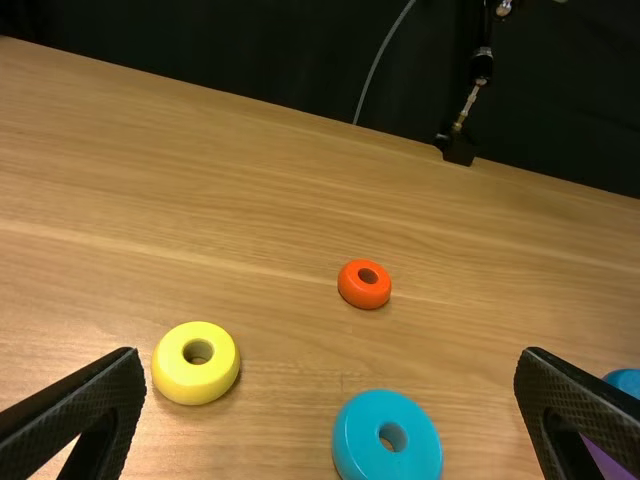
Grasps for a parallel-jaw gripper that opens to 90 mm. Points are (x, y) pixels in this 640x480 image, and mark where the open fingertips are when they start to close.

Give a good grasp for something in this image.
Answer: [[132, 369], [255, 372]]

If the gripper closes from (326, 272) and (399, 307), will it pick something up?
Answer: Yes

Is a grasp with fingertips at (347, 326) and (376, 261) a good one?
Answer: Yes

